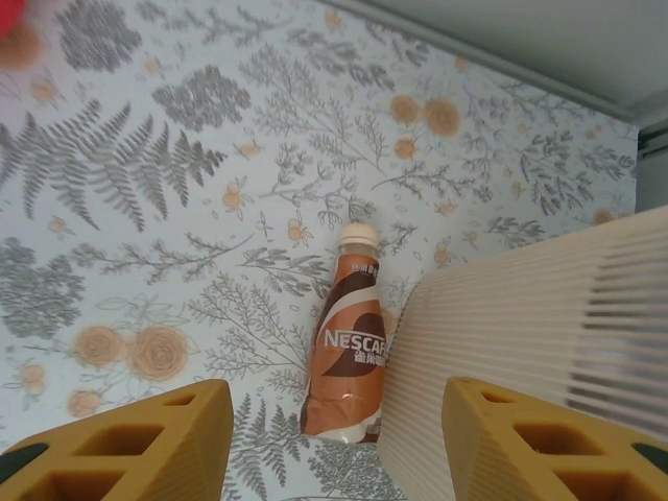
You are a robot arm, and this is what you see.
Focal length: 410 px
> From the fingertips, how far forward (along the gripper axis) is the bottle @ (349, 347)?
0.160 m
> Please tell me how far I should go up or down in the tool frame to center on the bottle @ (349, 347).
down by 0.117 m
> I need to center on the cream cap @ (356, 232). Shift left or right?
right
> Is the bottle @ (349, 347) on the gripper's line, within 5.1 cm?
nope
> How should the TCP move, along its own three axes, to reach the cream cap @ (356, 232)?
right by 0.017 m / down by 0.062 m / forward by 0.235 m
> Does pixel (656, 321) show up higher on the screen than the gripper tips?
yep
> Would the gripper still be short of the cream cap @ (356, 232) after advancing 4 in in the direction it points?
yep
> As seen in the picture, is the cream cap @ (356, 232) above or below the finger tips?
above
